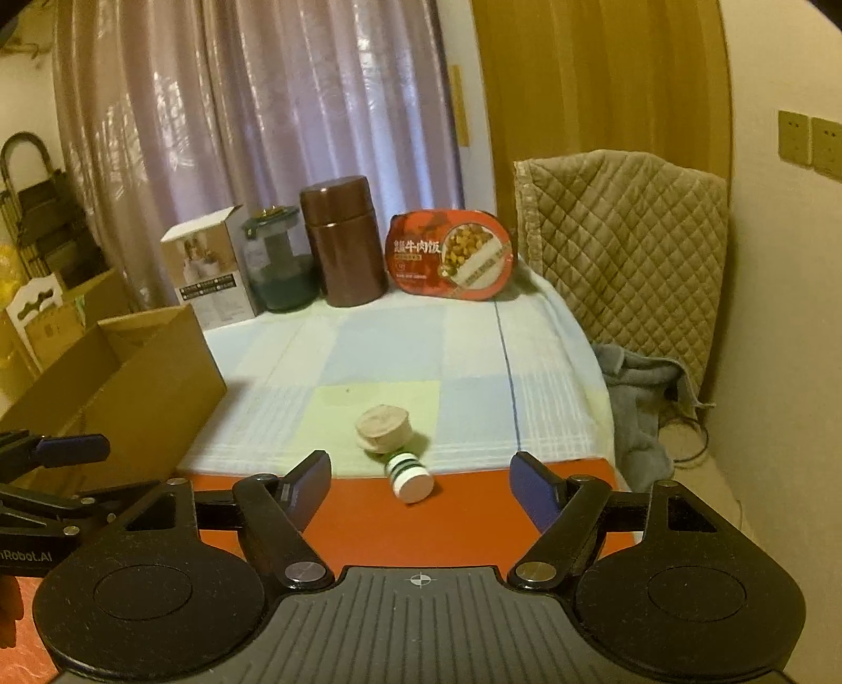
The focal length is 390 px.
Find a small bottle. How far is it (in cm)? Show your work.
Position in the image: (413, 483)
Edge pixels: (398, 454), (420, 500)
Span in the image = sqrt((420 - 398)^2 + (500 - 454)^2) = 51 px
Real span: about 4.1 cm
Distance = focal length * real span / span in the image = 390 * 4.1 / 51 = 31.4 cm
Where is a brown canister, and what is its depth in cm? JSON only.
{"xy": [337, 207], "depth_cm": 53.7}
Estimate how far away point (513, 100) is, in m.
0.516
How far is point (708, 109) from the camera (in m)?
0.467
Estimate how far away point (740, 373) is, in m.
0.616
